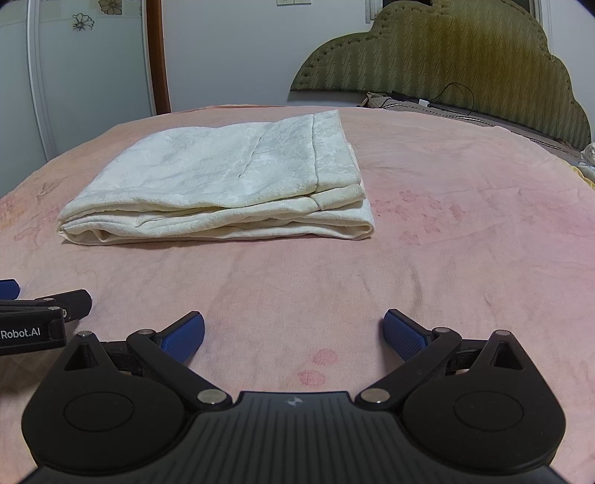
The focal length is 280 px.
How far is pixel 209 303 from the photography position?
171 millimetres

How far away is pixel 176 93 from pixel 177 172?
1498mm

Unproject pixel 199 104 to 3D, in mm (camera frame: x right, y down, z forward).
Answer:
(-566, -875, 1412)

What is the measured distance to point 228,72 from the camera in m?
1.280

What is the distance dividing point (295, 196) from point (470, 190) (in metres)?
0.224

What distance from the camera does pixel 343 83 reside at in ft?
4.027

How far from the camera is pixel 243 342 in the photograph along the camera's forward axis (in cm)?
14.8

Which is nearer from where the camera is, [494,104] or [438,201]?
[438,201]

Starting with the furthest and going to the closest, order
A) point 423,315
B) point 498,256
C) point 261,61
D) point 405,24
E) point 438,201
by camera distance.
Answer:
1. point 261,61
2. point 405,24
3. point 438,201
4. point 498,256
5. point 423,315

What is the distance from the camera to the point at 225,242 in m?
0.218

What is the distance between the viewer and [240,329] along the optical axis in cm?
15.5

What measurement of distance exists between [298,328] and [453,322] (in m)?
0.095

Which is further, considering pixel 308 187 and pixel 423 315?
pixel 308 187

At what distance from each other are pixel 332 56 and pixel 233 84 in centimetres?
56.6

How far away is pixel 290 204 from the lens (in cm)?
21.2

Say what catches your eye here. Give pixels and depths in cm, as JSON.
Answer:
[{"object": "padded olive headboard", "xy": [465, 52], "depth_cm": 98.6}]

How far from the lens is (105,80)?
85.9 centimetres

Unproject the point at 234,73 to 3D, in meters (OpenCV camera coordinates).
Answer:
(-0.338, -0.986, 1.280)
